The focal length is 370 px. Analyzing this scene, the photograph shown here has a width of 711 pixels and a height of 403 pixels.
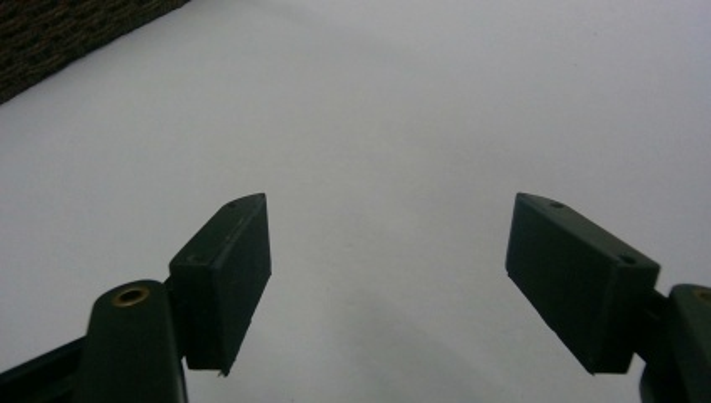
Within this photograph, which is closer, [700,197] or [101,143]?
[700,197]

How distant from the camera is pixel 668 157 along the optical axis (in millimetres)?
200

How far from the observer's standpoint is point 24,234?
0.747ft

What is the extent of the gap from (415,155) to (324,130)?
0.064m

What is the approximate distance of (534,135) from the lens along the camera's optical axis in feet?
0.722

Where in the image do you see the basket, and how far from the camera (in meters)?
(57, 32), 0.306 meters

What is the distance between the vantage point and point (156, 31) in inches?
13.32

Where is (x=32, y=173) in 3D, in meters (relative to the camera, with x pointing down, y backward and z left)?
(-0.019, -0.256, 0.228)

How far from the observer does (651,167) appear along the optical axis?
19.8 centimetres

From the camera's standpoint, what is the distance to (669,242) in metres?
0.175

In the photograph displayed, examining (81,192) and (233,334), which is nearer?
(233,334)

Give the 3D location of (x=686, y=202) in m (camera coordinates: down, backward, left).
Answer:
(0.001, -0.185, -0.170)

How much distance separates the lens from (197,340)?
2.77 inches

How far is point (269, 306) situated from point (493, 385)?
109mm

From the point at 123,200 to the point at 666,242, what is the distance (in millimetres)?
306

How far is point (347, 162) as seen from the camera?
22.7 centimetres

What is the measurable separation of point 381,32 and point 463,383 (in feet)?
0.842
